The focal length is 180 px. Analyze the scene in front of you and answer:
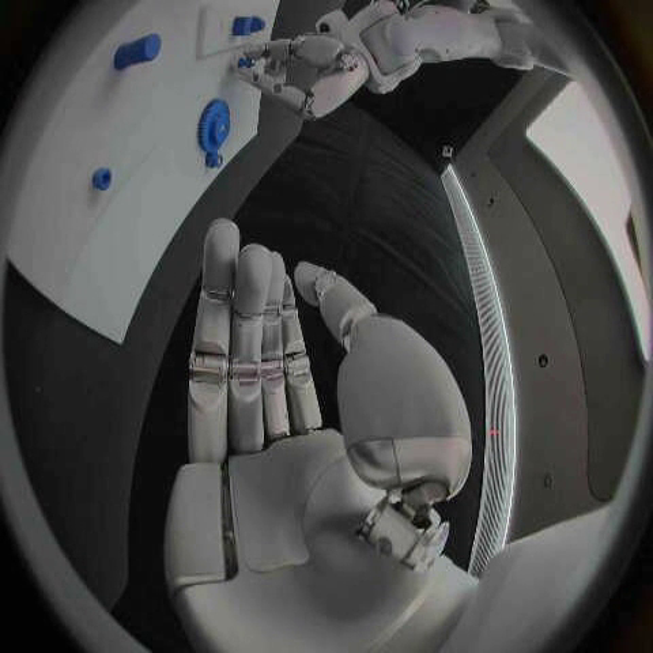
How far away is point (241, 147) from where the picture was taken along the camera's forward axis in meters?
0.268

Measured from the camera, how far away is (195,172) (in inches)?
7.21

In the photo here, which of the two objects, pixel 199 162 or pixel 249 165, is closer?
pixel 199 162

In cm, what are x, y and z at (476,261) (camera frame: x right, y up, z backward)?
(165.9, 54.4, -148.8)

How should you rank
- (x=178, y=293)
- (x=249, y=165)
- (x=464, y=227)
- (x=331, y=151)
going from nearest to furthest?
(x=178, y=293), (x=249, y=165), (x=331, y=151), (x=464, y=227)

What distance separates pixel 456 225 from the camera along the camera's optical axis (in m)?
1.863

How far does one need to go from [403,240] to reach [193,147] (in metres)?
1.396

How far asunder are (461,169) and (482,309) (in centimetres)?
201.1

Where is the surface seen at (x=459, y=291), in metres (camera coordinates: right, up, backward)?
(1.229, 0.241, -1.348)

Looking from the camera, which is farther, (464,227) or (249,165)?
(464,227)

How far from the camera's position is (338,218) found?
1091 millimetres

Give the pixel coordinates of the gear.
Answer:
(212, 127)

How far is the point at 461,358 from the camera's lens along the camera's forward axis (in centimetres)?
110.0

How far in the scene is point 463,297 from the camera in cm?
135.1

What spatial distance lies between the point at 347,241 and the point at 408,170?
1.690 m

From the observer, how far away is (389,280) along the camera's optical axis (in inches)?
41.69

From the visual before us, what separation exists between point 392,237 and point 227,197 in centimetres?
117.5

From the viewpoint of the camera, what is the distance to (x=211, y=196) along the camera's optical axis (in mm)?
273
